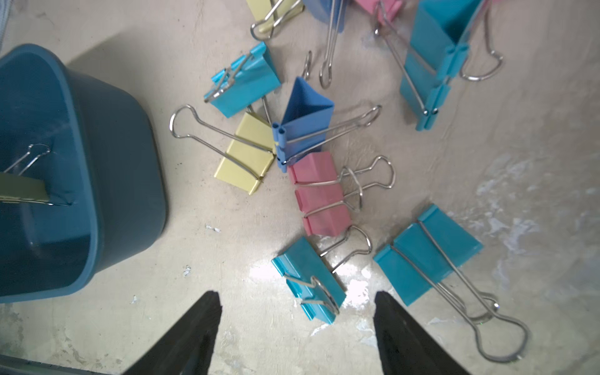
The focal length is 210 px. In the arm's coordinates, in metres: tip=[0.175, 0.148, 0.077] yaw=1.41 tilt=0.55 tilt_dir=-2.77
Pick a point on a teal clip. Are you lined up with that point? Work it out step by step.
Teal clip: at (308, 279)
Going straight down, the gripper lands at: (322, 261)
Error right in the picture ≈ -0.006 m
Error up in the picture ≈ -0.008 m
Picture right, in the arm's axes = (cos(yaw), sin(yaw)) = (cos(1.41), sin(1.41)) = (0.160, 0.987)
Picture up, in the arm's axes = (-sin(yaw), cos(yaw)) = (-0.987, 0.160)
Move = error right * picture right + error up * picture up = -0.006 * (0.160, 0.987) + (-0.008) * (-0.987, 0.160) = (0.007, -0.007) m
Target = tip + move = (0.175, 0.148) + (0.007, -0.007) = (0.182, 0.141) m
Distance to move = sqrt(0.007^2 + (-0.007)^2) = 0.010 m
Lined up (within 0.02 m)? 0.010 < 0.02, so yes
